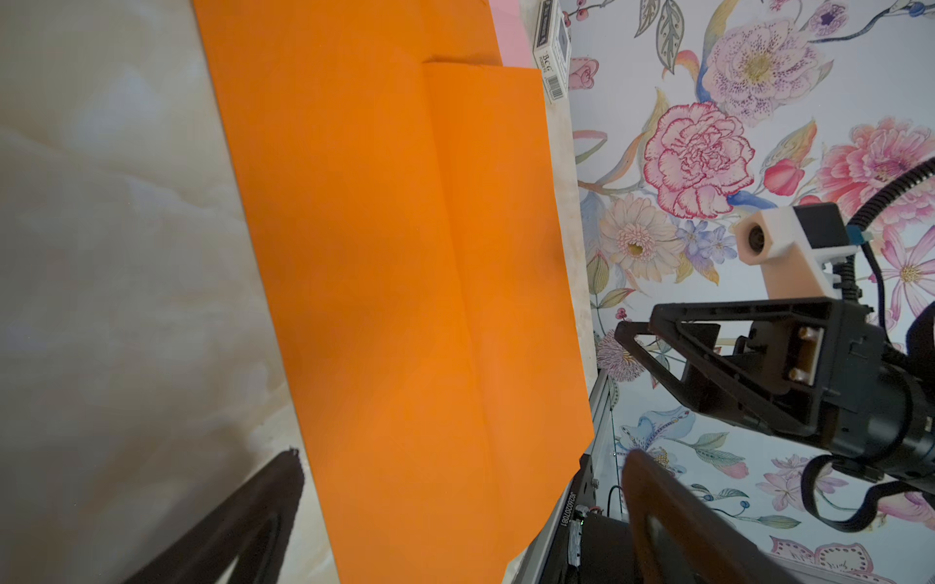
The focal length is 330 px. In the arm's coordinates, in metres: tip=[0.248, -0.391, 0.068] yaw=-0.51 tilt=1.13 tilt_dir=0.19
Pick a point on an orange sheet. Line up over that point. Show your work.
Orange sheet: at (391, 155)
Spot straight below the gripper: (341, 441)
Offset right in the picture ≈ 0.015 m
Offset up in the picture ≈ 0.114 m
Picture right, in the arm's axes = (cos(yaw), sin(yaw)) = (cos(-0.51), sin(-0.51)) = (0.873, -0.488)
Picture up, in the arm's axes = (-sin(yaw), cos(yaw)) = (0.488, 0.873)
Move = offset right · picture right + offset up · picture up = 0.015 · (0.873, -0.488) + 0.114 · (0.488, 0.873) = (0.069, 0.092) m
New position = tip + move = (0.248, -0.391) + (0.069, 0.092) = (0.317, -0.299) m
Distance to move = √(0.069² + 0.092²) = 0.115 m
Lined up before the move (within 0.02 m)? 0.115 ≥ 0.02, so no
